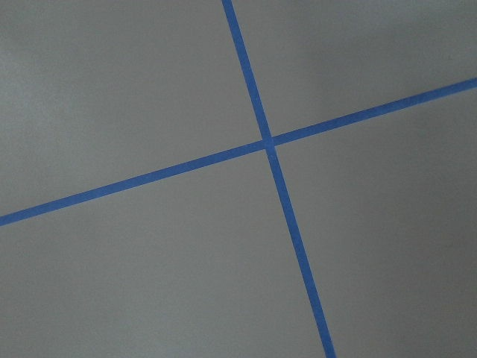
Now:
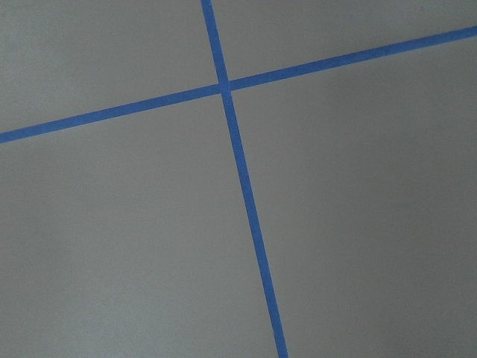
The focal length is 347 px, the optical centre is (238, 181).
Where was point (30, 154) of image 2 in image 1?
[85, 218]
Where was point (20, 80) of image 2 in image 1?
[75, 148]
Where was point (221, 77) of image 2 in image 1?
[264, 134]
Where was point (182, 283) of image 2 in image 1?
[237, 339]
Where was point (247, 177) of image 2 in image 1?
[296, 227]
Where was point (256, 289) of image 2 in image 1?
[313, 340]
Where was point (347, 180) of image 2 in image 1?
[395, 224]
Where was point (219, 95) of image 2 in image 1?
[263, 150]
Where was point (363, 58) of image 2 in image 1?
[399, 107]
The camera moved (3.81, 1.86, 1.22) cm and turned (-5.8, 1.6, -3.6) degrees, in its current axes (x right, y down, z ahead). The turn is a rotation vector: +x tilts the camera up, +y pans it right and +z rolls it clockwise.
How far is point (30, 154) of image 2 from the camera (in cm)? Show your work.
Same point in image 1: (85, 218)
Lens distortion: small
Corrected for the turn = (85, 218) rotated by (5.8, -1.6, 3.6) degrees = (73, 173)
Parallax in x = 73 - 30 = 43 px
Pixels from centre = 73 - 238 = -165 px
Depth = (focal length · move right - pixels from centre · move ahead) / parallax = (347 · 3.81 - (-165) · 1.22) / 43 = (1322.07 - (-201.3)) / 43 = 1523.37 / 43 = 35.4 cm
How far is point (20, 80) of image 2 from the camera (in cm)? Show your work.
Same point in image 1: (75, 148)
Lens distortion: small
Corrected for the turn = (75, 148) rotated by (5.8, -1.6, 3.6) degrees = (64, 101)
Parallax in x = 64 - 20 = 44 px
Pixels from centre = 64 - 238 = -174 px
Depth = (focal length · move right - pixels from centre · move ahead) / parallax = (347 · 3.81 - (-174) · 1.22) / 44 = (1322.07 - (-212.28)) / 44 = 1534.35 / 44 = 34.9 cm
